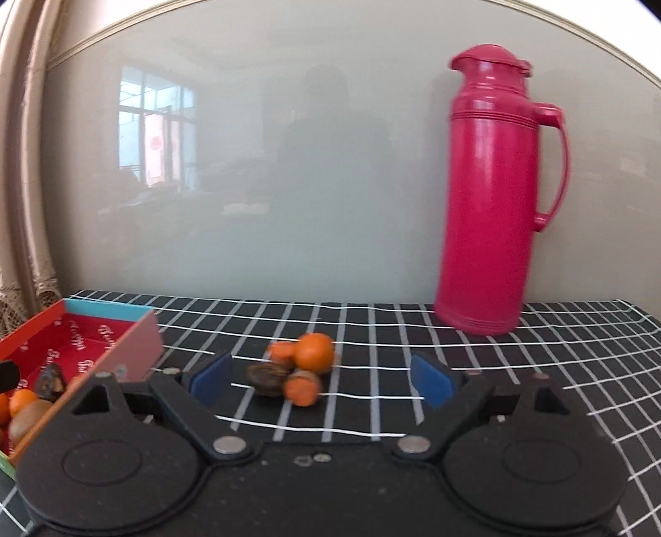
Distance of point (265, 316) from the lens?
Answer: approximately 42.5 centimeters
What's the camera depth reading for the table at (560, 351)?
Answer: approximately 31.8 centimeters
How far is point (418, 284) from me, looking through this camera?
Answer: approximately 48.9 centimeters
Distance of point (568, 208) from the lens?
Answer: approximately 42.9 centimeters
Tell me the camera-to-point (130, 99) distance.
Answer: approximately 42.5 centimeters
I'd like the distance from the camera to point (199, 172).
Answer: approximately 46.2 centimeters
